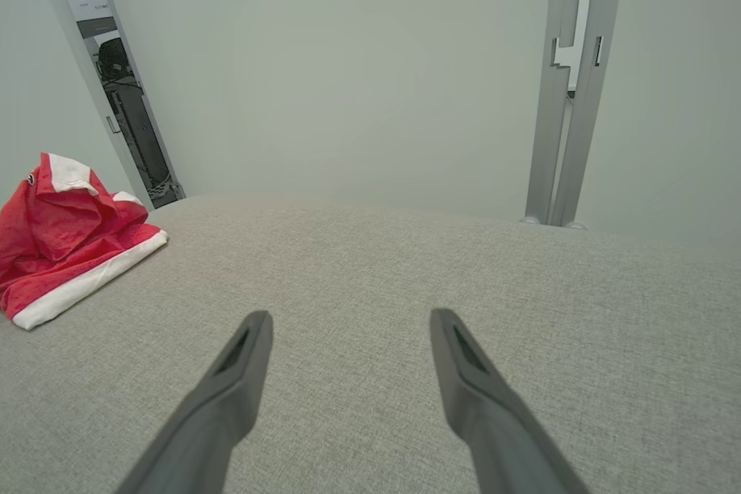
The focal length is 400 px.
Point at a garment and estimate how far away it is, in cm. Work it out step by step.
Pixel: (69, 236)
Endpoints: (12, 320), (107, 192)
Size in the image = sqrt((107 - 12)^2 + (320 - 192)^2) = 159 px
True size ≈ 15.5 cm
Distance = focal length * true size / size in the image = 400 * 15.5 / 159 = 39.0 cm
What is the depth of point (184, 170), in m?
1.142
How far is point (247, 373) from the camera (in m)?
0.086
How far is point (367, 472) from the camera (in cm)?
19.8
